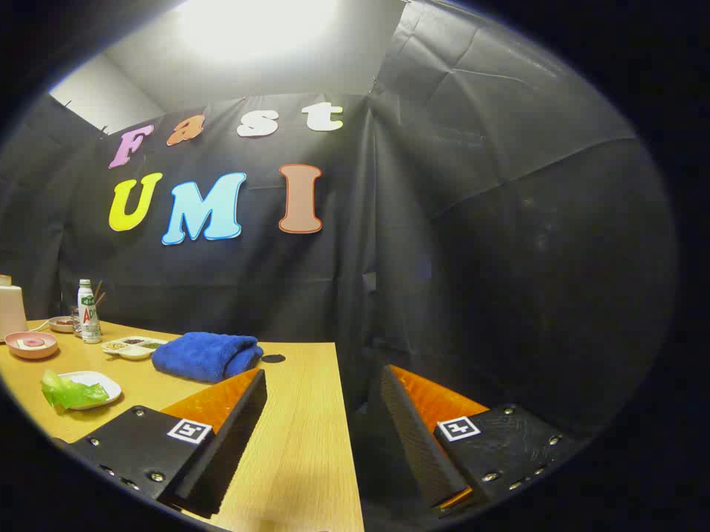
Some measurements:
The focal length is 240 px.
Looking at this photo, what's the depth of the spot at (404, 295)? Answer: Depth: 24 in.
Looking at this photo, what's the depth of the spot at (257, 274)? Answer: Depth: 24 in.
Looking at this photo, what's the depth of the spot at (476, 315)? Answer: Depth: 20 in.
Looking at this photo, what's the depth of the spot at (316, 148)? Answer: Depth: 25 in.
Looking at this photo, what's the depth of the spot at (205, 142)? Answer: Depth: 25 in.
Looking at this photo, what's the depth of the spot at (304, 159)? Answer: Depth: 25 in.
